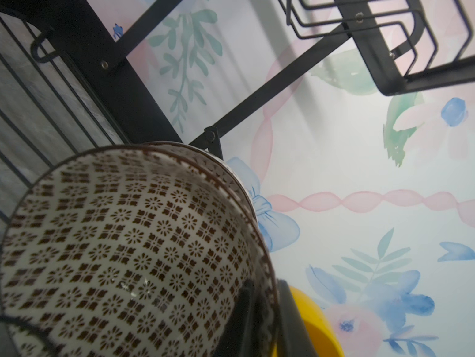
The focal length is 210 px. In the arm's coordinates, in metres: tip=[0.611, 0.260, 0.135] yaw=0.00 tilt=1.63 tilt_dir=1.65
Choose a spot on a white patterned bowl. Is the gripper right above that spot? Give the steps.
White patterned bowl: at (134, 247)
Spot straight below the gripper: (159, 346)
Gap right in the picture ≈ -0.042 m
Gap up in the picture ≈ 0.025 m
Picture right, in the arm's axes = (cos(yaw), sin(yaw)) = (cos(0.00), sin(0.00)) = (1.000, 0.000)
Picture up, in the arm's axes = (-sin(yaw), cos(yaw)) = (0.000, 1.000)
Move = gap right × picture right + gap up × picture up = -0.042 × (1.000, 0.000) + 0.025 × (0.000, 1.000) = (-0.042, 0.025) m
New position = tip + move = (0.611, 0.260) + (-0.042, 0.025) = (0.569, 0.285) m
Length of the move = √((-0.042)² + 0.025²) = 0.049 m
Lined up (within 0.02 m)? 0.049 ≥ 0.02, so no
